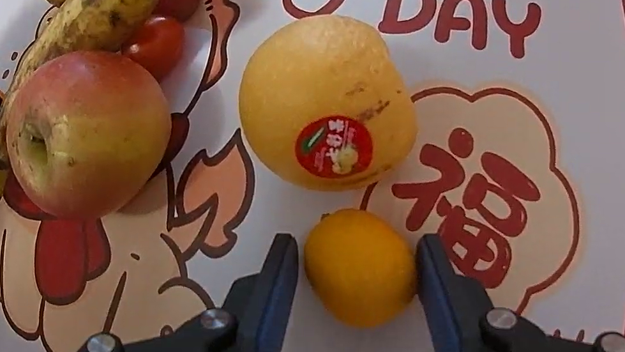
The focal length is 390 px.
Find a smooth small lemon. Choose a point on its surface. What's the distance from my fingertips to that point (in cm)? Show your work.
Where the fingertips would meet: pixel (359, 250), depth ≈ 12.9 cm
Smooth small lemon: pixel (359, 266), depth ≈ 10.4 cm
Forward = object depth - fingertip depth = 10.4 - 12.9 = -2.5 cm
Right of the fingertips ≈ 0.0 cm
Down from the fingertips ≈ -0.2 cm
Straight-line distance = √(forward² + right² + down²) = √((-2.5)² + 0.0² + (-0.2)²) = 2.5 cm
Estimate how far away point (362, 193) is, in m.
0.138
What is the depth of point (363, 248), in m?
0.107
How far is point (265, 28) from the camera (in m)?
0.167
